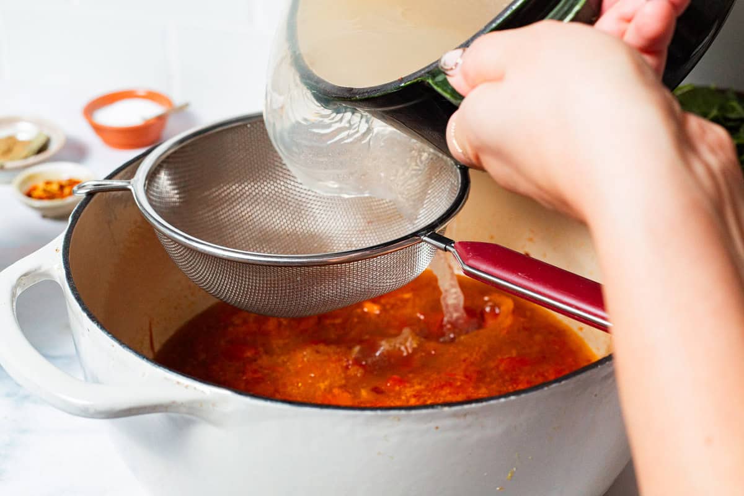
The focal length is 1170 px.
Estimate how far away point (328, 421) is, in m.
0.491
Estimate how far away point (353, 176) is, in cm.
67.1
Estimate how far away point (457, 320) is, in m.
0.707
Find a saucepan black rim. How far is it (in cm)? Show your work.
Position in the image: (270, 399)
Edge pixels: (66, 273), (609, 362)
Size in pixels = √((609 - 66)² + (362 - 273)²) = 550 px
Physical size ≈ 24.9 cm
Depth = focal length · physical size / size in pixels = 1170 · 24.9 / 550 = 53.0 cm
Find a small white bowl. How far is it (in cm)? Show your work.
Position in the image: (51, 175)
Edge pixels: (15, 194), (94, 178)
Size in pixels = √((94 - 15)² + (194 - 178)²) = 81 px
Physical size ≈ 6.0 cm
Depth = focal length · physical size / size in pixels = 1170 · 6.0 / 81 = 86.7 cm
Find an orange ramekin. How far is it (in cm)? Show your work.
Position in the image: (129, 131)
Edge pixels: (85, 119), (167, 120)
Size in pixels = √((167 - 85)² + (120 - 119)²) = 82 px
Physical size ≈ 6.4 cm
Depth = focal length · physical size / size in pixels = 1170 · 6.4 / 82 = 91.3 cm
